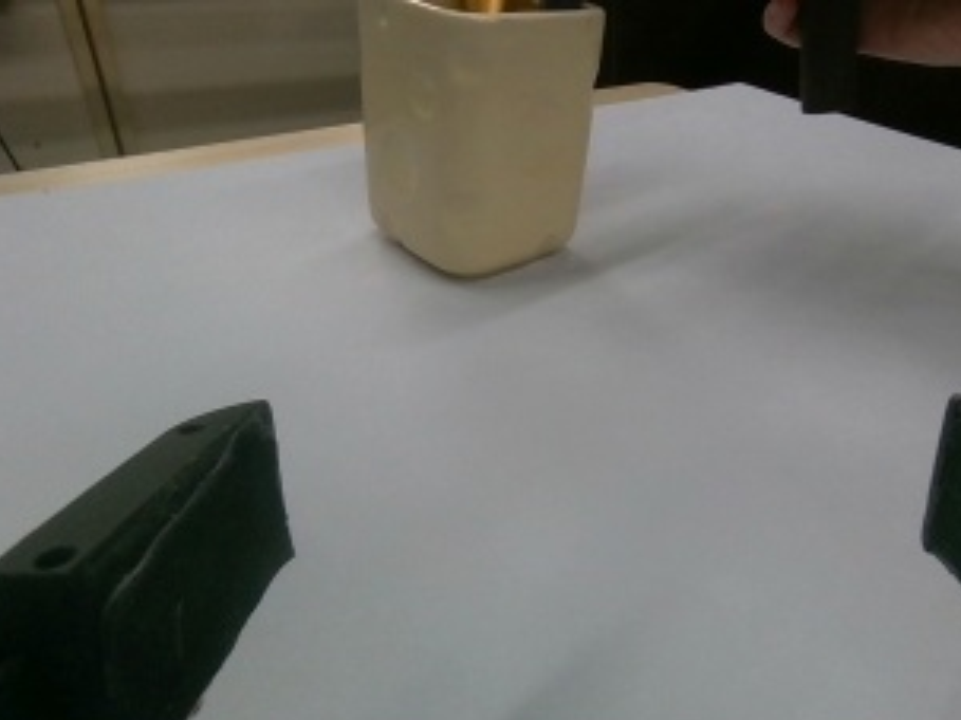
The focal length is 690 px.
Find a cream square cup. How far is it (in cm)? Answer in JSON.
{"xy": [477, 77], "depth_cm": 25.3}
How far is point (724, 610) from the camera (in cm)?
18.1
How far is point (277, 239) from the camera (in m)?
0.33
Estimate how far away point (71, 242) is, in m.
0.31
